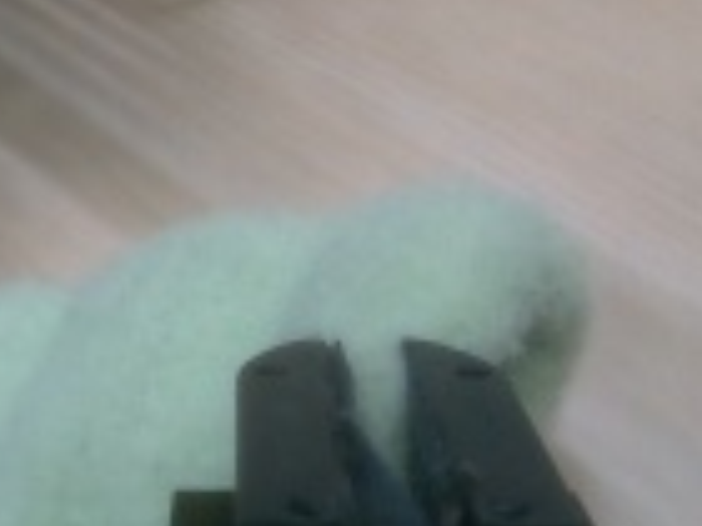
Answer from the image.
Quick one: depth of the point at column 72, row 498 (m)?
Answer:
0.114 m
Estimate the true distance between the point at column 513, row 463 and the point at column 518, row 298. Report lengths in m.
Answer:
0.030 m
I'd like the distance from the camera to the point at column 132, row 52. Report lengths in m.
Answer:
0.206 m
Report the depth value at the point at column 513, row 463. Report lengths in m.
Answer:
0.081 m
